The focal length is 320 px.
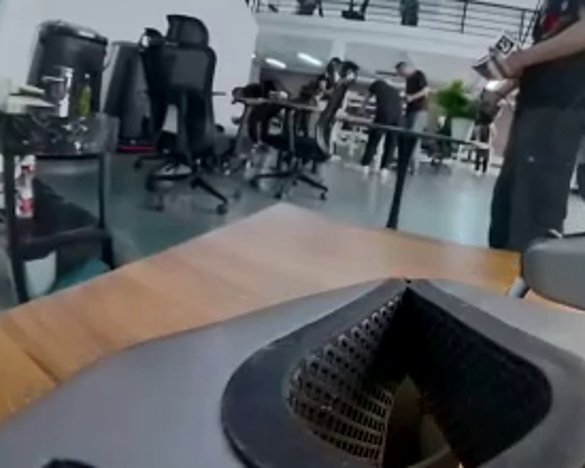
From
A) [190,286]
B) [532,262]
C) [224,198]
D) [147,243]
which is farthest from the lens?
[224,198]

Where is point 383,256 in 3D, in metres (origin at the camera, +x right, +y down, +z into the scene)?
(0.193, 0.054, 0.700)

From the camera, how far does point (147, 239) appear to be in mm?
1657

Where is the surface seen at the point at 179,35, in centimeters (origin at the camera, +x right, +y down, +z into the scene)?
(-66.9, -99.6, 154.3)

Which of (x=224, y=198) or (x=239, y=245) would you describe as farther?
(x=224, y=198)

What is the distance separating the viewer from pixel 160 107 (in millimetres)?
1872

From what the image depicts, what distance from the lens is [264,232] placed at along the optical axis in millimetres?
763

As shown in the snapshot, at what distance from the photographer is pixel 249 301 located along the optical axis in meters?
0.516

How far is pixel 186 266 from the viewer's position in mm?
583

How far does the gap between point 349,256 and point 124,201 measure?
177.3 centimetres

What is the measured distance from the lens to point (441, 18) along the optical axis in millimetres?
4630

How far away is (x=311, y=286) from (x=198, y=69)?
4.983 feet

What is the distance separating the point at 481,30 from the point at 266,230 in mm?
6145

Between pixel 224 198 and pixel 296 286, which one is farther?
pixel 224 198

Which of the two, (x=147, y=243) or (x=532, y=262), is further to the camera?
(x=147, y=243)

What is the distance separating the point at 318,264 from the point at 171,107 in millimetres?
1562

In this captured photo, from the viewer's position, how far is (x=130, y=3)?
265.8 cm

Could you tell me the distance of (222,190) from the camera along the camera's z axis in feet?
8.156

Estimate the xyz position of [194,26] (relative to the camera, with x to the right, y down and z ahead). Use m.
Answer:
(-0.590, -1.042, 1.523)

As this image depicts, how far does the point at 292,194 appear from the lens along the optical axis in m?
2.642

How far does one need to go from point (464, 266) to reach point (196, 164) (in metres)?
1.905

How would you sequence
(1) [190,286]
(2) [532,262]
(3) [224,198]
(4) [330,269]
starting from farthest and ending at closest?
(3) [224,198] > (4) [330,269] > (1) [190,286] > (2) [532,262]

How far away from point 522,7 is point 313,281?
6.617 metres
